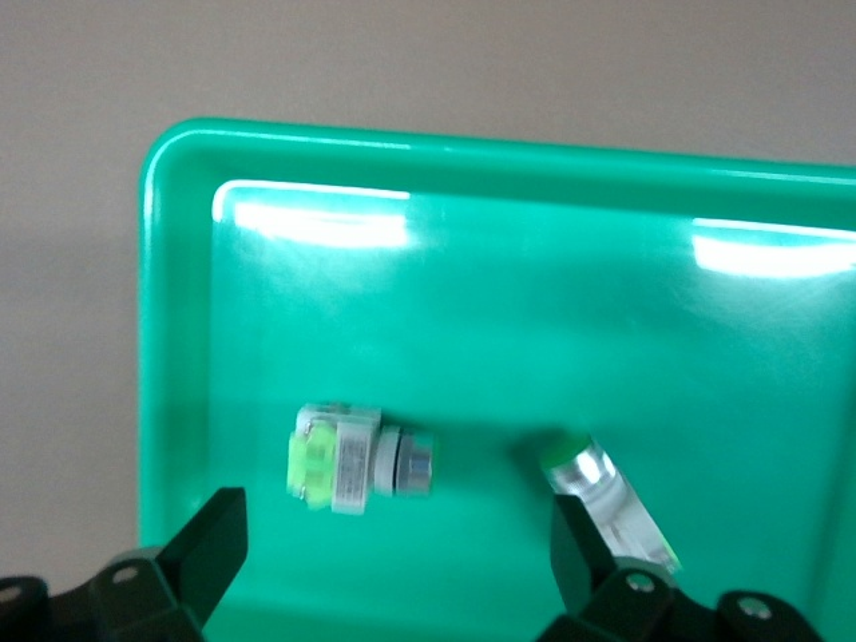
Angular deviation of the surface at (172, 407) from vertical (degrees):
23
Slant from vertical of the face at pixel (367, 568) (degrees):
89
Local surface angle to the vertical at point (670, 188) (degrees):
27
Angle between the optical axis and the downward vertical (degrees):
9
